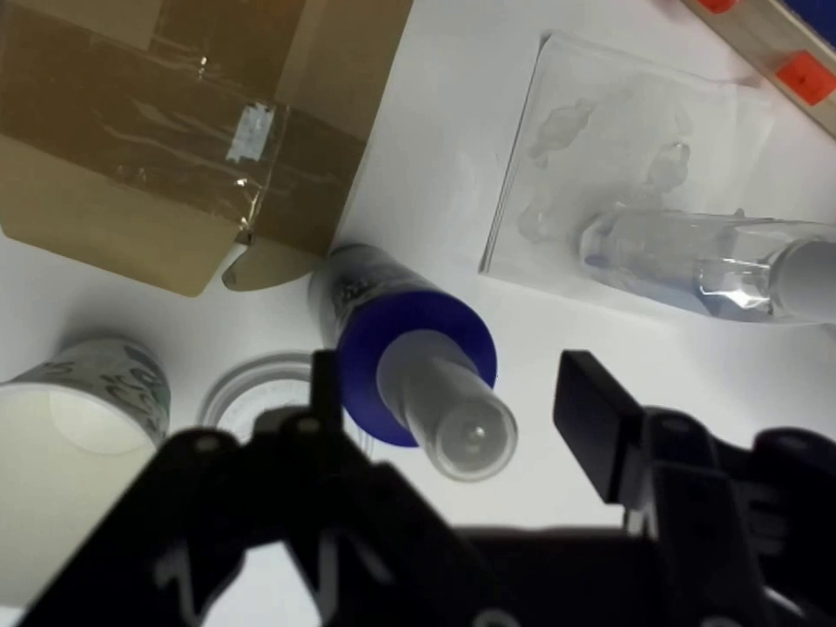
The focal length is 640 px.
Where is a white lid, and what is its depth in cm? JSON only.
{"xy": [827, 281], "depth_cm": 21.4}
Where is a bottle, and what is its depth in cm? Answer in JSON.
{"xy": [742, 268], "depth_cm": 23.8}
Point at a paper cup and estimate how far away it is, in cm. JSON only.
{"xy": [26, 455], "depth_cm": 27.5}
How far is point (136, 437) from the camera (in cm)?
32.2
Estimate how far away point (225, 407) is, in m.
0.324
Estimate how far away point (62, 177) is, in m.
0.259
